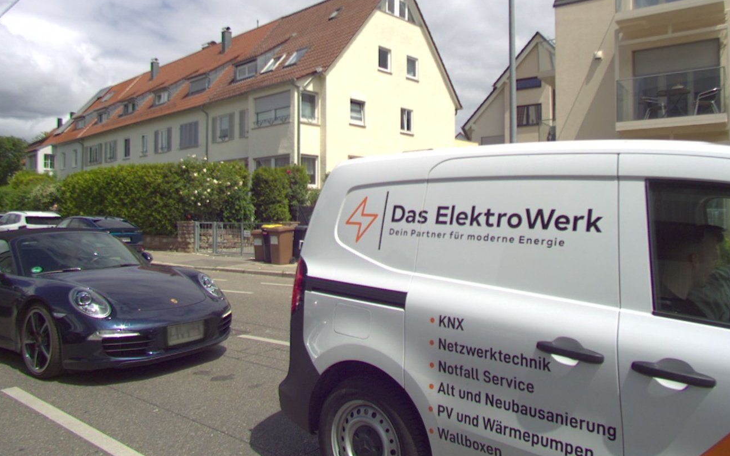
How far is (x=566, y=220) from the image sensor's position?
2.29 m

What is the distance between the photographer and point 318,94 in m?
25.9

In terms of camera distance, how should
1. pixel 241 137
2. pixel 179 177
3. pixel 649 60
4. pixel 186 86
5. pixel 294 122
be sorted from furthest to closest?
pixel 186 86, pixel 241 137, pixel 294 122, pixel 179 177, pixel 649 60

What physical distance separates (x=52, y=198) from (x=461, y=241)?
93.2 feet

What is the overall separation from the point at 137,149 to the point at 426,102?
69.5ft

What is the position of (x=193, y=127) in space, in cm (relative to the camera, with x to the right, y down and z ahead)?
(-1058, -600, 3388)

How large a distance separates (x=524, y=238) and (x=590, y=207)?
29 cm

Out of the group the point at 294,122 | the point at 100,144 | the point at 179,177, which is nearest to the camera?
the point at 179,177

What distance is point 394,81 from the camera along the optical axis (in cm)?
2926

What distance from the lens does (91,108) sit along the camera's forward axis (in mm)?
53877

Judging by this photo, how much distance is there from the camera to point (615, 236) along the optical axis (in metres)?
2.15

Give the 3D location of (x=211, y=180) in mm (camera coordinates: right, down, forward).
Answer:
(-5616, -1692, 20293)

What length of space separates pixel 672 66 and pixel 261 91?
17.7 meters

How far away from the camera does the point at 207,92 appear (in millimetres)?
33720

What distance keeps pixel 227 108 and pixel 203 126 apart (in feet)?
8.80

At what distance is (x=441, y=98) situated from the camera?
106ft

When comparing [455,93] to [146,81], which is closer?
[455,93]

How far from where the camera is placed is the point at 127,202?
2197 cm

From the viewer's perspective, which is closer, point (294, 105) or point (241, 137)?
point (294, 105)

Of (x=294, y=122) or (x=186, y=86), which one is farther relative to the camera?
(x=186, y=86)

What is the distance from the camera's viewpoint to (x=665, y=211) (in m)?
2.08

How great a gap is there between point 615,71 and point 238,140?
67.7 feet

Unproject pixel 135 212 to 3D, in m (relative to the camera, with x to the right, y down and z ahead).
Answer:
(-8.96, -0.61, 21.67)
